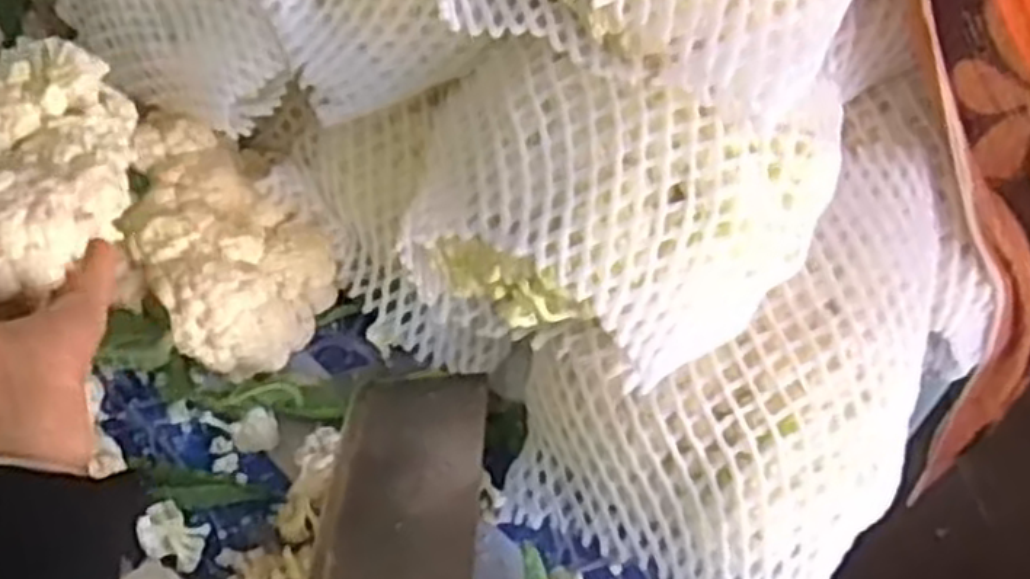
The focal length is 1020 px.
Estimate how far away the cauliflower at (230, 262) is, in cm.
60.7
